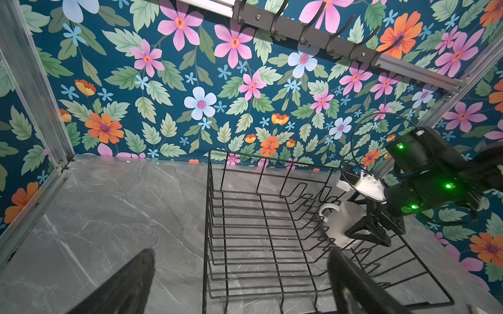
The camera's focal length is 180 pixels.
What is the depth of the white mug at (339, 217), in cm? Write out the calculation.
True span ≈ 9.8 cm
Edge pixels: (329, 237), (348, 201)
Apparent span = √((348 − 329)² + (237 − 201)²) = 41 px
Depth = focal length × true span ÷ apparent span = 180 × 9.8 ÷ 41 = 43.0 cm
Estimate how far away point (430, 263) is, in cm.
51.3
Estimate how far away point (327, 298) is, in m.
0.370
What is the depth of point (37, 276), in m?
0.284
